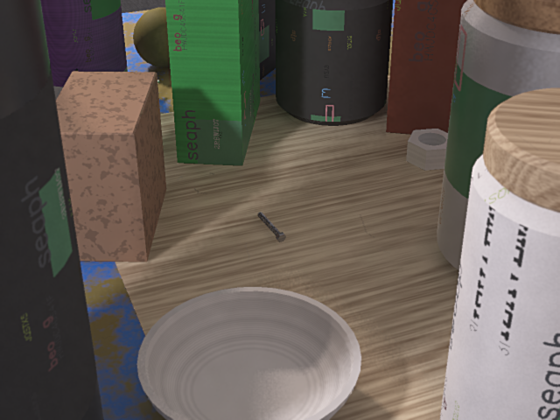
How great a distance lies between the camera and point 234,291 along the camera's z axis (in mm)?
378

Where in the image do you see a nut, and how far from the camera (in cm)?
(427, 149), 50.5 cm

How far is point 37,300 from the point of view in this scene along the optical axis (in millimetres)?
253

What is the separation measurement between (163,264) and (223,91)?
0.114m

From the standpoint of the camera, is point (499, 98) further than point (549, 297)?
Yes

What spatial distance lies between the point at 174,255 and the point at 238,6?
0.137 meters

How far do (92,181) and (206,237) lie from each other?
0.072 metres

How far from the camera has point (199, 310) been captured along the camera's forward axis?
374 millimetres

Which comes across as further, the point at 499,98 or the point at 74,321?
the point at 499,98

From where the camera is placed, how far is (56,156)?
9.88 inches

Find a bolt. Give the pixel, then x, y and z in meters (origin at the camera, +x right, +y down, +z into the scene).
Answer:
[272, 227], at (-0.004, 0.009, 0.454)

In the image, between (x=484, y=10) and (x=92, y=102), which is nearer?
(x=484, y=10)

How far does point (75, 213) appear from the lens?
0.420 m

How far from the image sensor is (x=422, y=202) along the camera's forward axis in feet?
1.580

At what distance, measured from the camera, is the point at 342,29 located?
1.709 feet

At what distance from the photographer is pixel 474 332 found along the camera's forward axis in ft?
0.930

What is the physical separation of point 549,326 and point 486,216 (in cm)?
3.8

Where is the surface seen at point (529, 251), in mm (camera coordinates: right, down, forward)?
(72, 12, 253)

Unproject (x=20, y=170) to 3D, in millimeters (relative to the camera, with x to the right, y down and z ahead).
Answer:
(-69, -11, 233)
